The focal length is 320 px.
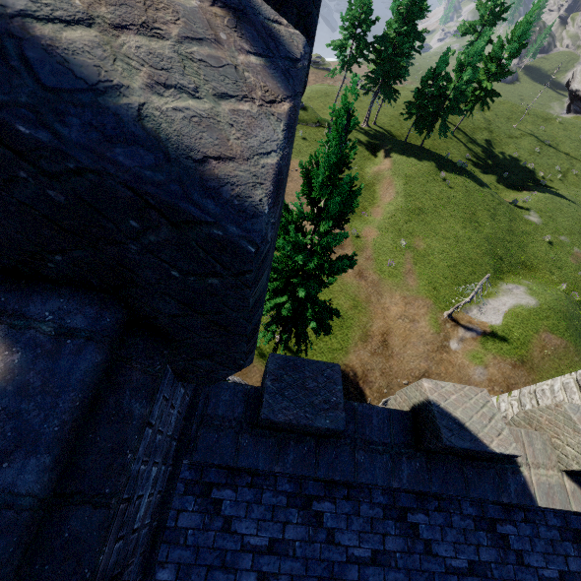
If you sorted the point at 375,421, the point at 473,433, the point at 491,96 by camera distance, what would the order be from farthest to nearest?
1. the point at 491,96
2. the point at 375,421
3. the point at 473,433

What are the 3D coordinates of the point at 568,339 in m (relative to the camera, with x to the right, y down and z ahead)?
(18.55, 3.25, 20.46)

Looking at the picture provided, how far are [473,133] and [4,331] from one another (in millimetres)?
51079

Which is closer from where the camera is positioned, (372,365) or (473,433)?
(473,433)

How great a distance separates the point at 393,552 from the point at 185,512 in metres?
4.29

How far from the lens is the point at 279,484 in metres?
6.64

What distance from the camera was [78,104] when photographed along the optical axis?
756 mm

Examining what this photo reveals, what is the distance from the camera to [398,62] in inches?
1271

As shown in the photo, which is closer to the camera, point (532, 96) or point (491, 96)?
point (491, 96)

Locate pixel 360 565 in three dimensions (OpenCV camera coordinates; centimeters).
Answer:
(141, 546, 614)

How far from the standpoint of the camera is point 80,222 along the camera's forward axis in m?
0.90

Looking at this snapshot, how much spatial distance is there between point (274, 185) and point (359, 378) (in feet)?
63.0

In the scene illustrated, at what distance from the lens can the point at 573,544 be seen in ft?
22.6

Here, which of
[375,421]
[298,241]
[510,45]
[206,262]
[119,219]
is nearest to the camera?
[119,219]

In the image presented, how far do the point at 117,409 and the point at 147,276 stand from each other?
2.12 feet

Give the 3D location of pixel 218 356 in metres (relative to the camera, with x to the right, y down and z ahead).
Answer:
(-0.40, 0.37, 1.75)

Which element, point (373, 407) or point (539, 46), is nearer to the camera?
point (373, 407)

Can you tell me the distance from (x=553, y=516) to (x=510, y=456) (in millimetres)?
4041

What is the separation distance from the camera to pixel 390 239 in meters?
26.2

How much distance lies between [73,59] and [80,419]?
1.07 m

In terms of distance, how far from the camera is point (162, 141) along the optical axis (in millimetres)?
847

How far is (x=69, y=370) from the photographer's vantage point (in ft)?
3.61

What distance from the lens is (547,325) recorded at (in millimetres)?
20599
